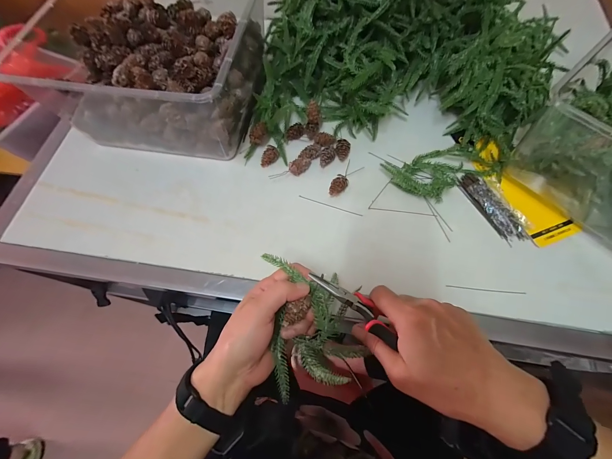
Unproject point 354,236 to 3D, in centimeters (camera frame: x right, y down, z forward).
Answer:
(7.1, 1.0, 40.0)

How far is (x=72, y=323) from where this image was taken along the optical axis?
101.8 centimetres

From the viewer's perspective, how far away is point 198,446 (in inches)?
9.90

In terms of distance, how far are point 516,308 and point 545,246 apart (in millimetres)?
100

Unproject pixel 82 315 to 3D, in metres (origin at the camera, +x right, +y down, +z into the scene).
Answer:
(-0.839, 0.322, 1.033)

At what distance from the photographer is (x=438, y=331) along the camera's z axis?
0.717 ft

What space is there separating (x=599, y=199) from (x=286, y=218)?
1.423 ft

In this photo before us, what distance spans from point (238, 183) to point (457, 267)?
13.58 inches

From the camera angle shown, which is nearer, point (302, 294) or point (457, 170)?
point (302, 294)

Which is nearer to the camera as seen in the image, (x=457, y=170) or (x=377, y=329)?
(x=377, y=329)

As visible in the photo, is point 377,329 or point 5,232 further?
point 5,232

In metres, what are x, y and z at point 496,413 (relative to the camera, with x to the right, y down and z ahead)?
(0.127, 0.122, 0.182)

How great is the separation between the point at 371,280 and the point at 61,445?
1262mm

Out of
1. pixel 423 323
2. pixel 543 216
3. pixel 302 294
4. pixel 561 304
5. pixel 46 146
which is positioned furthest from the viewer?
pixel 46 146

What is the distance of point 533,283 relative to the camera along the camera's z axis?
36.3cm

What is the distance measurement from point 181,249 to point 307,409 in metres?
0.285

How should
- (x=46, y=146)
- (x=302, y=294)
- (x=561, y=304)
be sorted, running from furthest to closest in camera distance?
(x=46, y=146)
(x=561, y=304)
(x=302, y=294)

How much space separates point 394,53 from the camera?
1.398 feet

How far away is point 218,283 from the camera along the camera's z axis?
377 millimetres

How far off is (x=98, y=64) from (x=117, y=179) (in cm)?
17.1

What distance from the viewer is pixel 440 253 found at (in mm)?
385

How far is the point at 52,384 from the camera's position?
96.8 cm

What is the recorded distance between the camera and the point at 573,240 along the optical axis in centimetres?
38.2
